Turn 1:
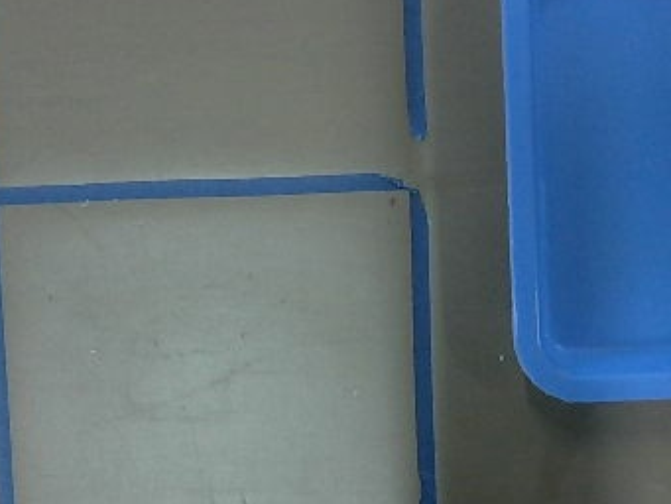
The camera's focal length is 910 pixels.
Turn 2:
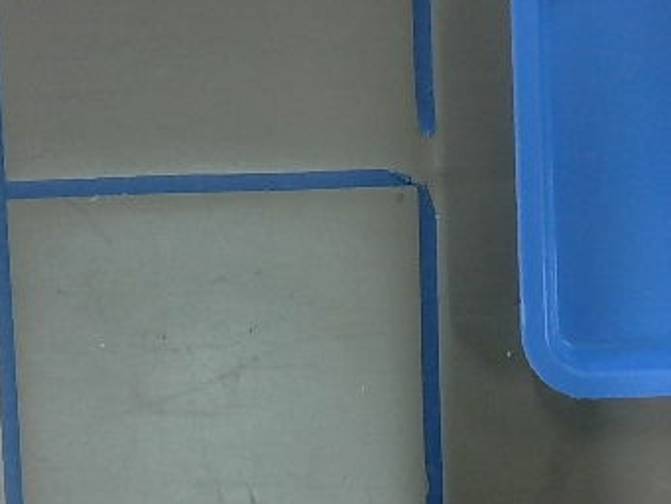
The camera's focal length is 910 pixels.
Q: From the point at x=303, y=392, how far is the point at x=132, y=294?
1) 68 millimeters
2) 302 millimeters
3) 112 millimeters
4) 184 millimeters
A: 3
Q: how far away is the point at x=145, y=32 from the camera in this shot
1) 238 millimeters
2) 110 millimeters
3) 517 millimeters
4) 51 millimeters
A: 3
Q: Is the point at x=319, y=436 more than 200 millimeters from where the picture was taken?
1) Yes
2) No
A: 1
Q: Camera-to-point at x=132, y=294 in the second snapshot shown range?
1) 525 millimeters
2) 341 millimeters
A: 1
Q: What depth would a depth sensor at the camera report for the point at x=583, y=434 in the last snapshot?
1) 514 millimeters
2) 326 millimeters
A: 1
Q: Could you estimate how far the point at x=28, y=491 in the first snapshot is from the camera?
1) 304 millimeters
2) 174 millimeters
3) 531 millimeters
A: 3
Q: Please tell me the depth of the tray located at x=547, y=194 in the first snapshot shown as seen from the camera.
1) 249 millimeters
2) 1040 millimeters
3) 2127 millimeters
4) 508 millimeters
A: 4
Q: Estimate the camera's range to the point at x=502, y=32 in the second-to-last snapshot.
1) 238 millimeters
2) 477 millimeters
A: 2
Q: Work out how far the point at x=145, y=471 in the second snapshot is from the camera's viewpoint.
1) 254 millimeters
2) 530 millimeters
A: 2
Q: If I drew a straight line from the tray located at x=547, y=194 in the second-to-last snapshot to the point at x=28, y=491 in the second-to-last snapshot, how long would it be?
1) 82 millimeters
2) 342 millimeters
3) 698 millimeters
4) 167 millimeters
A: 2
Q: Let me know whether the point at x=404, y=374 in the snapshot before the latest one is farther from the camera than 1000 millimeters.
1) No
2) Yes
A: 1
